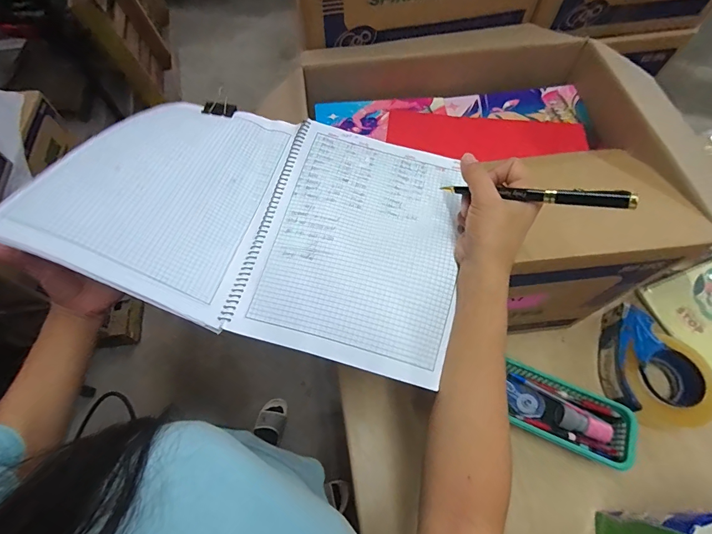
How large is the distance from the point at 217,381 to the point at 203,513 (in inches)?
68.46

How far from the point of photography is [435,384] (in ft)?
1.178

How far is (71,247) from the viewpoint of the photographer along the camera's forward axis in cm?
31.9

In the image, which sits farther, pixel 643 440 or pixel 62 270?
pixel 643 440

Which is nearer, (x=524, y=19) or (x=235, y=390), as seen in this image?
(x=524, y=19)

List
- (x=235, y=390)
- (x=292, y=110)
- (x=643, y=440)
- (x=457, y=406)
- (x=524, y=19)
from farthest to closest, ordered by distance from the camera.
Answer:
1. (x=235, y=390)
2. (x=524, y=19)
3. (x=643, y=440)
4. (x=292, y=110)
5. (x=457, y=406)

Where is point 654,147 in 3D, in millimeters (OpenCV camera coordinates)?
(375, -152, 506)

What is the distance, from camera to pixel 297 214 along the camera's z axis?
1.315 ft

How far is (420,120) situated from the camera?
22.86 inches

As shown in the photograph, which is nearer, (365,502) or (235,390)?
(365,502)

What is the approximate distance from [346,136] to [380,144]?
0.044 meters

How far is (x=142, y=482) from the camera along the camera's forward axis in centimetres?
20.4

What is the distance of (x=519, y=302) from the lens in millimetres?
504

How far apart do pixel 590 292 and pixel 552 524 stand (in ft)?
1.085

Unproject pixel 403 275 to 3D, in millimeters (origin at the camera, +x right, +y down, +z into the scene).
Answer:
(45, 8, 377)

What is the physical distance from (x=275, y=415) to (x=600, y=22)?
1.462 m

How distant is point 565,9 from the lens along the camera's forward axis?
717mm

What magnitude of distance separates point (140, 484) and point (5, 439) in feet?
0.347

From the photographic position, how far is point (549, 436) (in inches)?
22.72

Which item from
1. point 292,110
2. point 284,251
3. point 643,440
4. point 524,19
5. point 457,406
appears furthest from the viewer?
point 524,19

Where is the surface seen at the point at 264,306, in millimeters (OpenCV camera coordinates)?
(-90, 38, 362)

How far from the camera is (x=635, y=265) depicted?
1.431 feet

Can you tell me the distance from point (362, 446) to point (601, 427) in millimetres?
344
